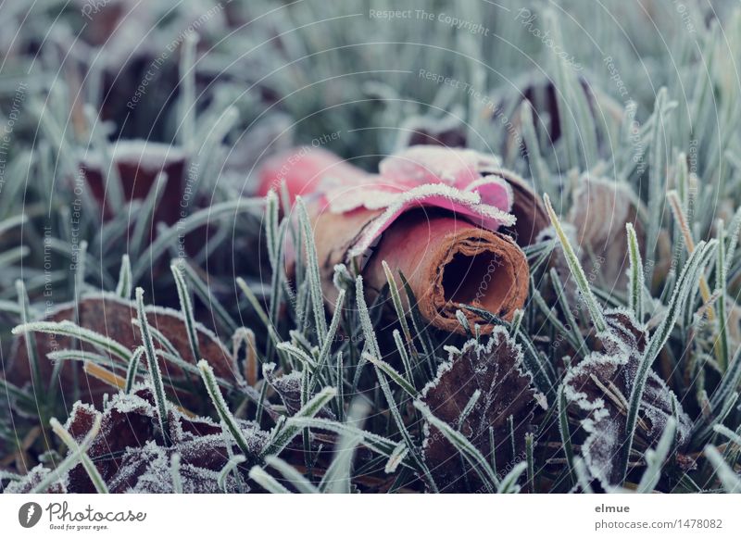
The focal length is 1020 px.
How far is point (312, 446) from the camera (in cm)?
20.7
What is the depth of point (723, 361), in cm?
21.2
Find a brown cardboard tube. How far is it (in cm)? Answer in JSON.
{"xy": [452, 269], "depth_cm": 20.3}
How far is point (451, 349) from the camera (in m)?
0.20
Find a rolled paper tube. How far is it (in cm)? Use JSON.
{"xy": [413, 241], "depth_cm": 20.1}
